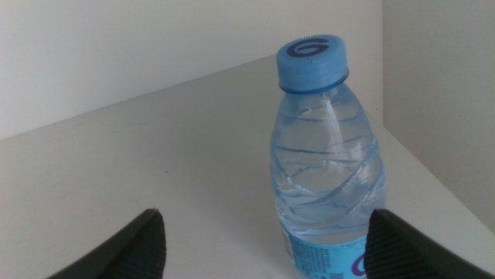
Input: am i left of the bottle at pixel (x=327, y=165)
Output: Yes
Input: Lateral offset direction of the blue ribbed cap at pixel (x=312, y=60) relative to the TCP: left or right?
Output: Right
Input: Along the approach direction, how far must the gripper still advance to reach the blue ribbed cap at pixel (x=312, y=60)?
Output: 2.0 in
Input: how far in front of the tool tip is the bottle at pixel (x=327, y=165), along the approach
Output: 2.2 in
